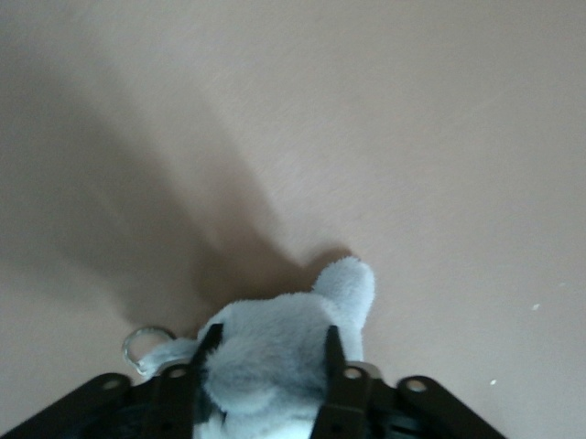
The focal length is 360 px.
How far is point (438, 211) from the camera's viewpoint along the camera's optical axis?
0.648ft

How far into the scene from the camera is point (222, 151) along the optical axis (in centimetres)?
15.5

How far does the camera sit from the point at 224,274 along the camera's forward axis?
0.174m

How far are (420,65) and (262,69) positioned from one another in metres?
0.076

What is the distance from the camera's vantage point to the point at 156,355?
0.159m

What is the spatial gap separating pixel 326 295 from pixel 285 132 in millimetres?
80

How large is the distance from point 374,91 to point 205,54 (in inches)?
3.02

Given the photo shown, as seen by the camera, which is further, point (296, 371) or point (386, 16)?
point (386, 16)

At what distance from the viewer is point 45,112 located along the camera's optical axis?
13.2 cm

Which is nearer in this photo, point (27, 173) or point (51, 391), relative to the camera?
point (27, 173)

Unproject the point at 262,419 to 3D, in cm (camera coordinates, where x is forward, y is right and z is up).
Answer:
(12.8, -1.2, -7.1)

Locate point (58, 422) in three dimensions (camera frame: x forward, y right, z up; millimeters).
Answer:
(93, -62, -52)

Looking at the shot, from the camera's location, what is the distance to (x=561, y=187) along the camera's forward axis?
0.217 metres

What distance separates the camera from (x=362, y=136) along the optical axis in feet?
0.557

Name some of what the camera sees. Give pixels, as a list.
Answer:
- small metal ring [140,345]

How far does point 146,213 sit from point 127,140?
0.032 metres

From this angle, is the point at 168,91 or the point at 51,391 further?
the point at 51,391

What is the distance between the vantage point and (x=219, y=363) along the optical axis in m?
0.129
